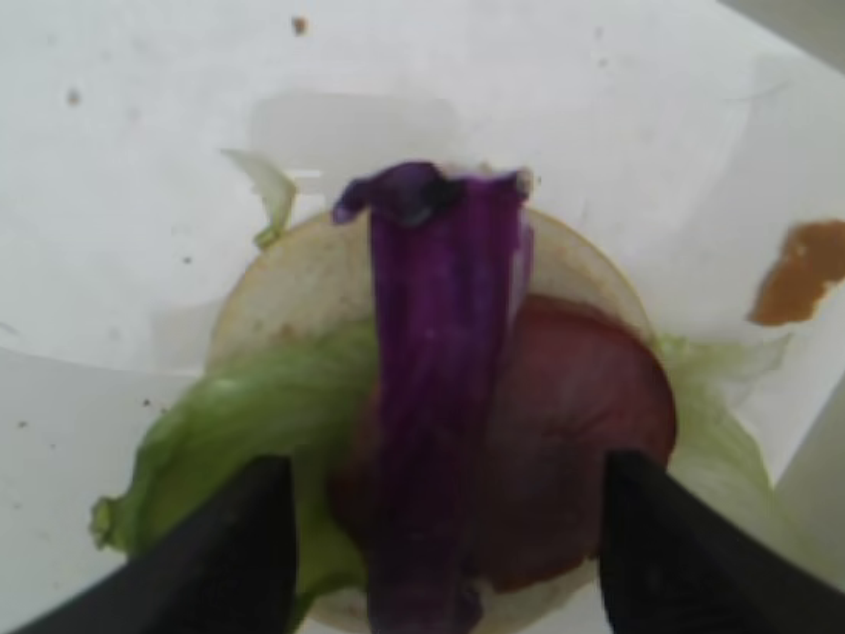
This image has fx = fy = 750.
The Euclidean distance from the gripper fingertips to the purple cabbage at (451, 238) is 4 cm.
